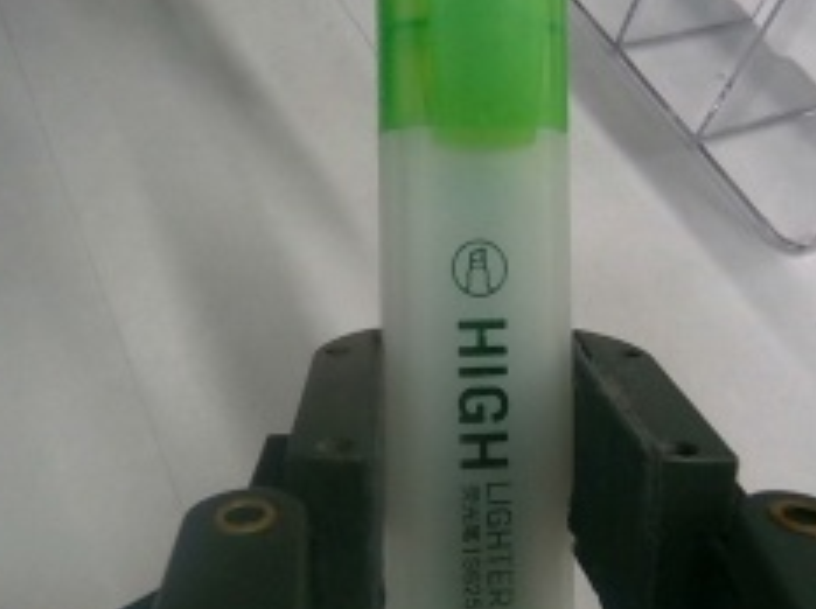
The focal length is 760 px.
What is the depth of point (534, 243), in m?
0.080
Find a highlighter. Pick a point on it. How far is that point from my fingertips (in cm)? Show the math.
Where the fingertips would meet: pixel (468, 397), depth ≈ 11.2 cm
Highlighter: pixel (474, 92), depth ≈ 7.6 cm
Forward = object depth - fingertip depth = 7.6 - 11.2 = -3.6 cm
Right of the fingertips ≈ -0.2 cm
Down from the fingertips ≈ -3.2 cm
Total distance = √(forward² + right² + down²) = √((-3.6)² + (-0.2)² + (-3.2)²) = 4.8 cm
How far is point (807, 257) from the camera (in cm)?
20.0
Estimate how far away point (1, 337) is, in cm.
15.6
